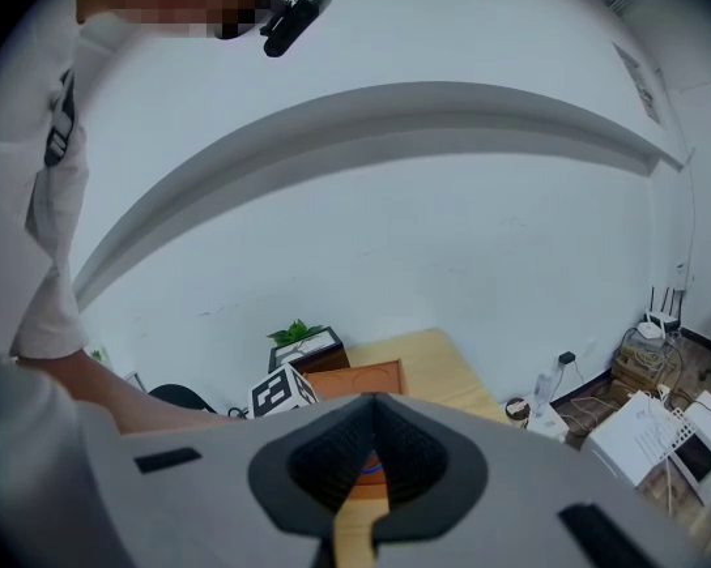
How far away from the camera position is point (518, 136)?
50.8 cm

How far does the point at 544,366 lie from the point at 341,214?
3.747ft

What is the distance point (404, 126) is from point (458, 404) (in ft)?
2.650

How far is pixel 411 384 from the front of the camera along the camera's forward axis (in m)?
0.439

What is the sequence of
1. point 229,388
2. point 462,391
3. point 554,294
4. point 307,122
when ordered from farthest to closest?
point 229,388
point 554,294
point 307,122
point 462,391

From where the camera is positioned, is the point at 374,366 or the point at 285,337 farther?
the point at 285,337

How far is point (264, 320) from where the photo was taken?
721mm

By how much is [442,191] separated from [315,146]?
44.1cm

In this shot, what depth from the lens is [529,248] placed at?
585 mm

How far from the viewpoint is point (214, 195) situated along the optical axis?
0.642 meters

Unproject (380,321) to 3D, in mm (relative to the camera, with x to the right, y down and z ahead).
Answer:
(90, 134, 684)

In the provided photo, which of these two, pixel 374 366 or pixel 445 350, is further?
pixel 445 350

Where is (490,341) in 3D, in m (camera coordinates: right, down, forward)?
(0.540, 0.226, 0.666)

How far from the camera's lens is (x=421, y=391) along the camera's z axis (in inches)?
15.95

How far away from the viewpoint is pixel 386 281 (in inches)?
25.82

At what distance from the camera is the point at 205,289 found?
2.354 ft

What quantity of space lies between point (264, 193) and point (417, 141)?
0.538 metres

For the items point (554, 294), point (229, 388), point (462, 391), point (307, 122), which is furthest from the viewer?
point (229, 388)

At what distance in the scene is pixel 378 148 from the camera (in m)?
0.574

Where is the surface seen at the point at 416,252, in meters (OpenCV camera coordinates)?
(0.199, -0.105, 0.629)

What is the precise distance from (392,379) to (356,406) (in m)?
0.326

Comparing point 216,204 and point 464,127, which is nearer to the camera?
point 464,127

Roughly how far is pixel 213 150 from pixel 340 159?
0.405 metres
